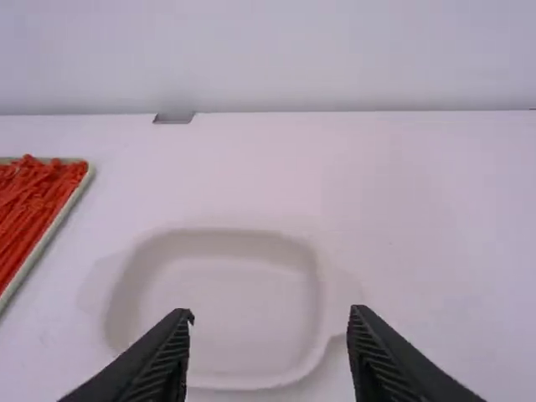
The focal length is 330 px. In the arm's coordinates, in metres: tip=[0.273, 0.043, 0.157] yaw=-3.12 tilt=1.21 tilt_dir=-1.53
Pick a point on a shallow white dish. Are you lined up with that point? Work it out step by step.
Shallow white dish: pixel (269, 306)
Where the gripper would land if lowered straight down: below the image
Offset right in the image ≈ -0.016 m
Offset up in the image ≈ 0.100 m
Image right, in the arm's axes = (cos(yaw), sin(yaw)) = (cos(-3.12), sin(-3.12)) = (-1.000, -0.022)
Image up, in the arm's axes = (-sin(yaw), cos(yaw)) = (0.022, -1.000)
Move = offset right × image right + offset up × image up = -0.016 × (-1.000, -0.022) + 0.100 × (0.022, -1.000) = (0.018, -0.100) m
Target = tip + move = (0.273, 0.043) + (0.018, -0.100) = (0.291, -0.057) m
Distance to move = √(0.018² + (-0.100)²) = 0.102 m
Lined up (within 0.02 m)? 0.102 ≥ 0.02, so no
